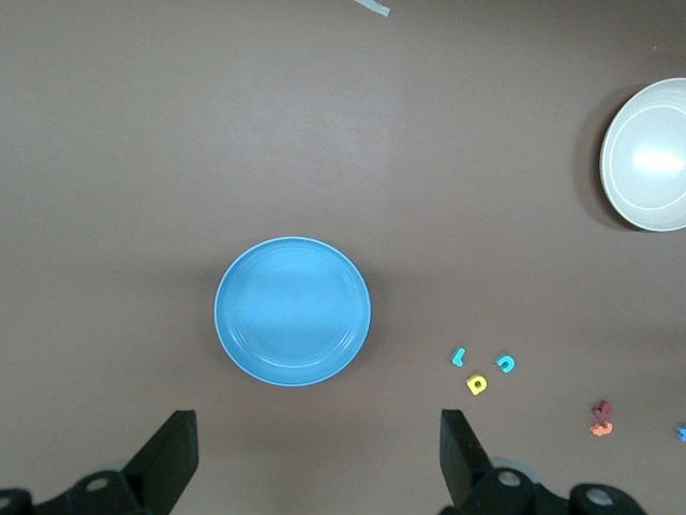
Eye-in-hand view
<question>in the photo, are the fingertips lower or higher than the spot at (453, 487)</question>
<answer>The fingertips are higher in the photo.</answer>
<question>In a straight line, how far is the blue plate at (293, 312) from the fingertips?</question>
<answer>Around 39.3 centimeters to the blue plate at (293, 312).</answer>
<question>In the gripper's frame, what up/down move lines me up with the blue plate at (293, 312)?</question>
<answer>You'd move 3.9 centimeters down.</answer>
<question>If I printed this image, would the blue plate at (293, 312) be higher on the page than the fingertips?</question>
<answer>Yes.</answer>
